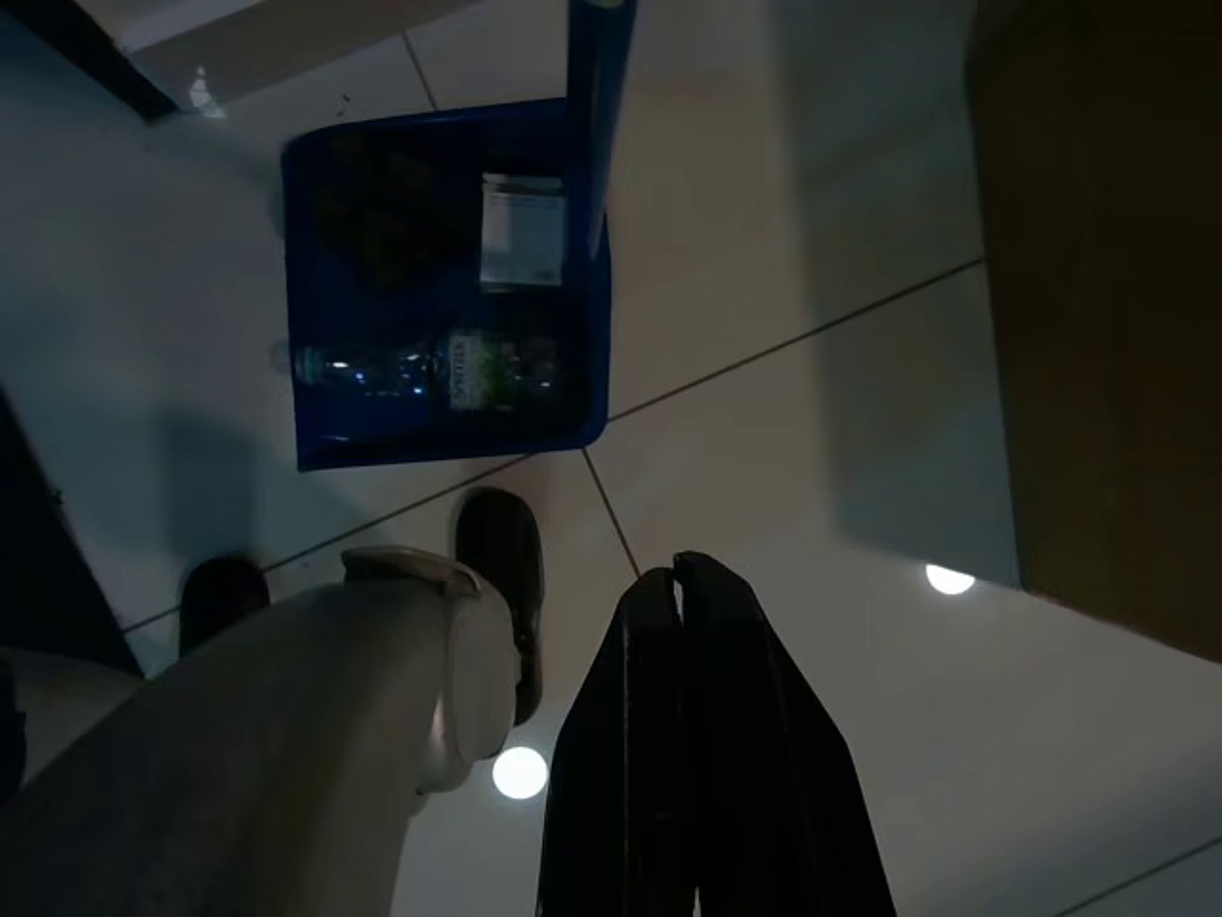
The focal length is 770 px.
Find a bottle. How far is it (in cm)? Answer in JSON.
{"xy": [468, 371], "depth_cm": 58.8}
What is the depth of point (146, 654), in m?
0.641
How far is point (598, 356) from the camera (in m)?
0.543
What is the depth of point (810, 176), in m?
0.660
